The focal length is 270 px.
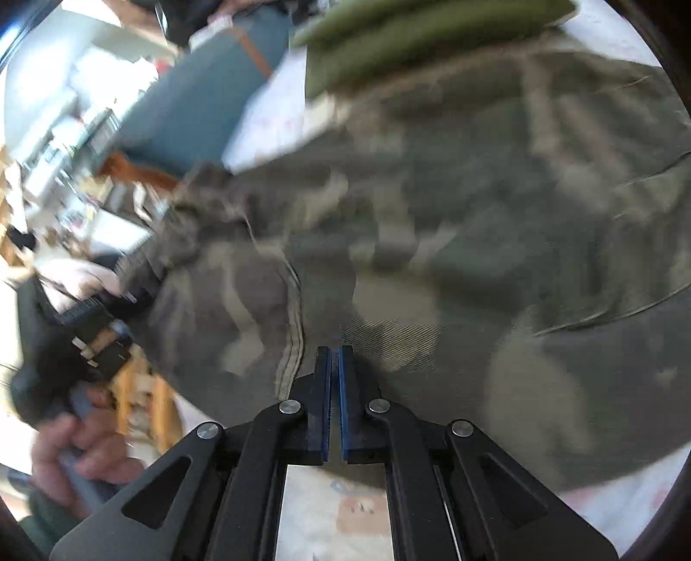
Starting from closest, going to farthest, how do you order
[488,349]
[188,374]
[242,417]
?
[488,349], [242,417], [188,374]

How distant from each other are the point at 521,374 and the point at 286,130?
287 mm

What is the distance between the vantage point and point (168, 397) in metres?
1.143

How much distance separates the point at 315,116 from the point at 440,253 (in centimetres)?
19.6

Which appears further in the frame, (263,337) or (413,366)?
(263,337)

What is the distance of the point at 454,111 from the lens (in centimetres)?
13.0

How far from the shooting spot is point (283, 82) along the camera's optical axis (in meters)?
0.315

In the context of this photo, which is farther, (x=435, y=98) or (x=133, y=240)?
(x=133, y=240)

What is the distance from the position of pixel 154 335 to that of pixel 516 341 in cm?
25.2

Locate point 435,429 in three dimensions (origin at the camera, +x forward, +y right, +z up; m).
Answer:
(0.070, 0.032, -0.045)

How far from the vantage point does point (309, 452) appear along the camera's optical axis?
0.065 metres

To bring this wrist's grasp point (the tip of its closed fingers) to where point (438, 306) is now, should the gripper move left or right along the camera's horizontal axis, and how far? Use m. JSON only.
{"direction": "right", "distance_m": 0.045}

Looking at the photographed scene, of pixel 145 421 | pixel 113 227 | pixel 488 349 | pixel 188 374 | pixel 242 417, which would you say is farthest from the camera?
pixel 113 227

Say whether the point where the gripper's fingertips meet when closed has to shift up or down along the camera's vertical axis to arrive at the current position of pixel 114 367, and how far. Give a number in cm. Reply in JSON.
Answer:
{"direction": "down", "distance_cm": 4.5}

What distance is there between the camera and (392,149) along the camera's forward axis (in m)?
0.149

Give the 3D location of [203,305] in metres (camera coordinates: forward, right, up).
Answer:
(0.177, -0.095, -0.014)

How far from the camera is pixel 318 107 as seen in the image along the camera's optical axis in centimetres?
22.1

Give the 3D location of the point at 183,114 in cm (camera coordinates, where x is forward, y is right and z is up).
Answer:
(28.7, -22.4, 25.5)

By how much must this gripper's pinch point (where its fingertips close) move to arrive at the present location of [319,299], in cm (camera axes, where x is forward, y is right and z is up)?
(1.2, -0.9, 2.9)

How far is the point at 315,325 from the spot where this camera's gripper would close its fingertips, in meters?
0.021

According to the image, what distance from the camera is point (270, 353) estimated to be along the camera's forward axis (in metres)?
0.144

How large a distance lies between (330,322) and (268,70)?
25.38 inches

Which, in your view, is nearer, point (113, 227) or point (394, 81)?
point (394, 81)

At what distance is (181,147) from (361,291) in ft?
1.100

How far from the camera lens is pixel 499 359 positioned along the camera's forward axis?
8.8 cm

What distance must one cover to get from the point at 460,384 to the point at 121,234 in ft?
7.913

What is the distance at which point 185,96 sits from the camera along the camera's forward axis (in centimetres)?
28.7
